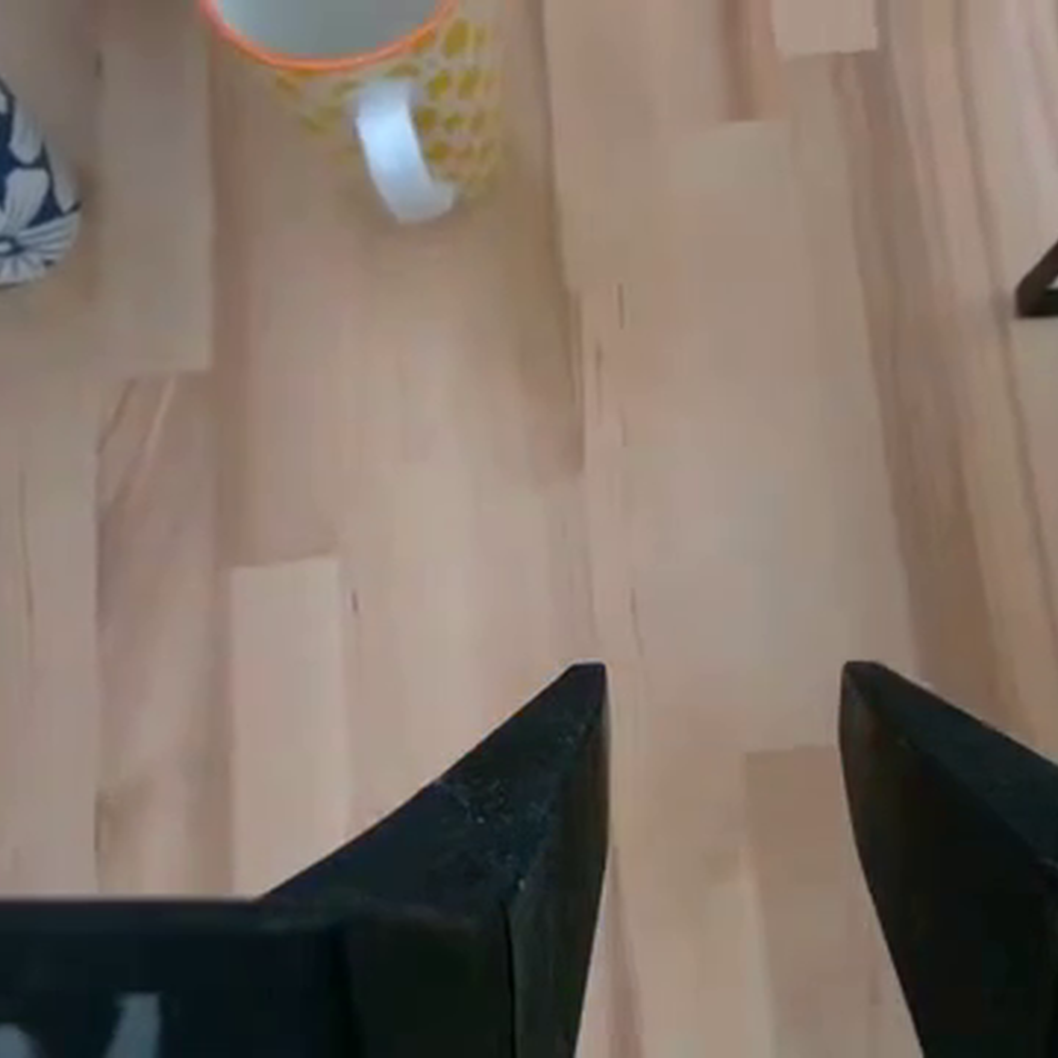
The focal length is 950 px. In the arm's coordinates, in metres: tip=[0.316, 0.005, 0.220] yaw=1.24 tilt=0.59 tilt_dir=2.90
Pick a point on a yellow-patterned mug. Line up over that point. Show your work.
Yellow-patterned mug: pixel (380, 69)
Spot straight below the gripper: (706, 736)
Error right in the image ≈ -0.094 m
Error up in the image ≈ 0.187 m
Image right, in the arm's axes = (cos(yaw), sin(yaw)) = (cos(1.24), sin(1.24)) = (0.325, 0.946)
Image up, in the arm's axes = (-sin(yaw), cos(yaw)) = (-0.946, 0.325)
Move = error right * image right + error up * image up = -0.094 * (0.325, 0.946) + 0.187 * (-0.946, 0.325) = (-0.207, -0.028) m
Target = tip + move = (0.316, 0.005) + (-0.207, -0.028) = (0.109, -0.023) m
Length of the move = sqrt((-0.207)^2 + (-0.028)^2) = 0.209 m
Lined up before moving (within 0.02 m)? 0.209 >= 0.02, so no
